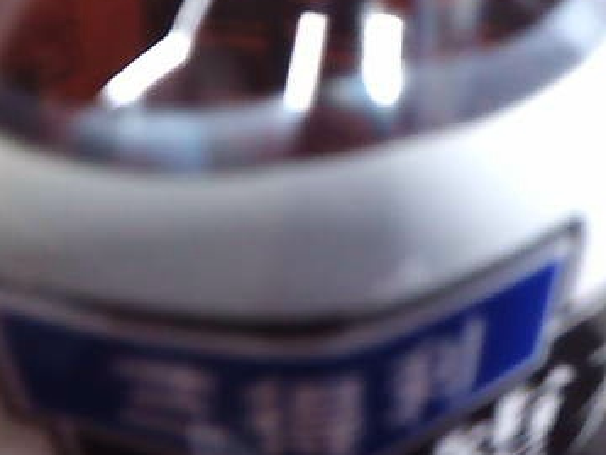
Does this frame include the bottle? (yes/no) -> Yes
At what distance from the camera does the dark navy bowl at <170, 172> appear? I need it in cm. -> No dark navy bowl in this image
